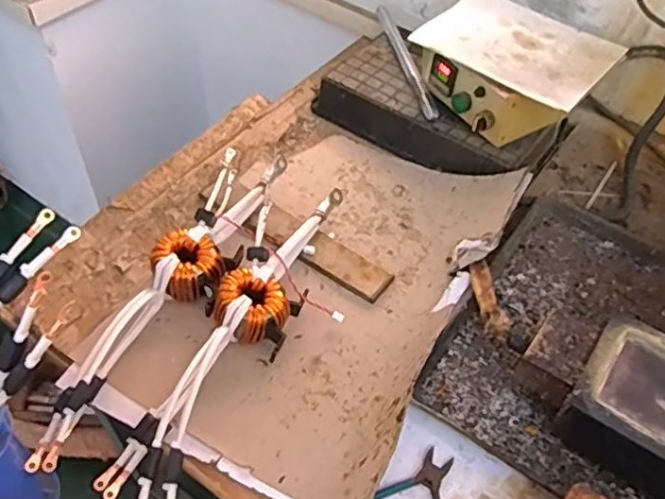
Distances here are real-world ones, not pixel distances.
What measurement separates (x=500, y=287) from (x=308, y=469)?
0.340 metres

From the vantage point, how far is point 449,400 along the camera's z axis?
0.667 meters

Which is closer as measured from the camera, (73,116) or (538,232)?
(538,232)

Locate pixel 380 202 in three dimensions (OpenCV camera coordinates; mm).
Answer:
(71, -67, 906)

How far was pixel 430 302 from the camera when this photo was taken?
777 millimetres

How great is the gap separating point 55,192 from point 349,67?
986 millimetres

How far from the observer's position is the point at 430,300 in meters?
0.779

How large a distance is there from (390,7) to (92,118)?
72.2 centimetres

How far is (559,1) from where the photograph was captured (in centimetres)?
97.4

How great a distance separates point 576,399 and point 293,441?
0.297m

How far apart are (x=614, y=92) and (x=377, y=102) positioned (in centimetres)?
38.1

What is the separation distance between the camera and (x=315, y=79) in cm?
109.5

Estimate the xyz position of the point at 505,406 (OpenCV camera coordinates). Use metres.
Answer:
(0.193, 0.175, 0.666)

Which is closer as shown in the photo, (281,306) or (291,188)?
(281,306)

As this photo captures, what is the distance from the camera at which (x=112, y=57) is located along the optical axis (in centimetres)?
136.0

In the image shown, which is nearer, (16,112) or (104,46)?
(104,46)

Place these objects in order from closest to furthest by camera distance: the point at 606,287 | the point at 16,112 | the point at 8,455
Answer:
the point at 8,455 → the point at 606,287 → the point at 16,112

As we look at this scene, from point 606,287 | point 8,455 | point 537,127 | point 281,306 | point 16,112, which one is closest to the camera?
point 8,455

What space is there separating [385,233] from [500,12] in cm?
40.0

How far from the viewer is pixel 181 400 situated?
0.649 metres

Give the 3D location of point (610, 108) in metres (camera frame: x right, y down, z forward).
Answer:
(0.452, -0.227, 1.006)

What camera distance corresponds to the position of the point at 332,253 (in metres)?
0.825

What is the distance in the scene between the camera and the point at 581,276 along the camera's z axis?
0.806 metres
